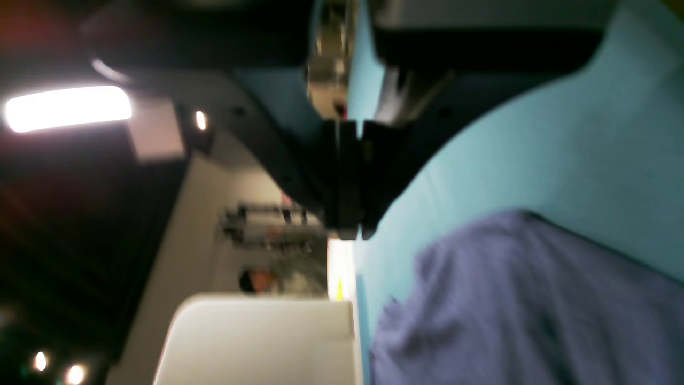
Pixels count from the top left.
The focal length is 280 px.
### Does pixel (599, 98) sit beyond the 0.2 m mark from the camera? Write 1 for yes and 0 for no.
0

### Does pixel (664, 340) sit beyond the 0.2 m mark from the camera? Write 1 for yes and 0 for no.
0

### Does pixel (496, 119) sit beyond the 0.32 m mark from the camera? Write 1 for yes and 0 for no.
0

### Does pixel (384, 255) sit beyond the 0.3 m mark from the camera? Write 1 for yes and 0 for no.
1

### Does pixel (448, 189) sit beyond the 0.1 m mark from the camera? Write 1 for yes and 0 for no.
1

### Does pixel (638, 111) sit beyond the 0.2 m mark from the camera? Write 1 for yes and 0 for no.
0

